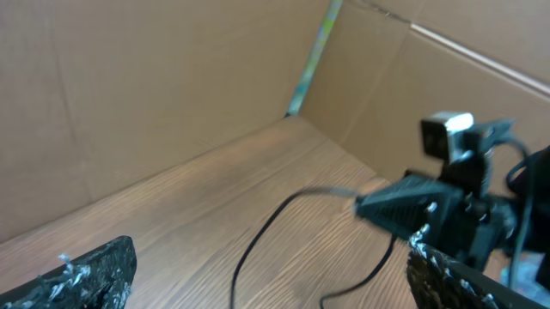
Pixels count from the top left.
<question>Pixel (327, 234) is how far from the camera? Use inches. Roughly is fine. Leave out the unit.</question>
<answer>28</answer>
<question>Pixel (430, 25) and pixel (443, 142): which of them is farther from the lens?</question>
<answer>pixel (430, 25)</answer>
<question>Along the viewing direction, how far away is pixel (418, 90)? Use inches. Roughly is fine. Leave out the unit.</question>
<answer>31</answer>
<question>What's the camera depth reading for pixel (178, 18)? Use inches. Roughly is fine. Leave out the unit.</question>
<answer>19</answer>
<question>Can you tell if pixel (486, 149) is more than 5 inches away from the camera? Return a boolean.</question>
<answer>true</answer>
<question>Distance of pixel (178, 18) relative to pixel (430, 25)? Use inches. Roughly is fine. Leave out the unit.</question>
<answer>24</answer>
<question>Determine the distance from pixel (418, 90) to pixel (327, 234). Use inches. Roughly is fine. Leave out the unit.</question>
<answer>19</answer>
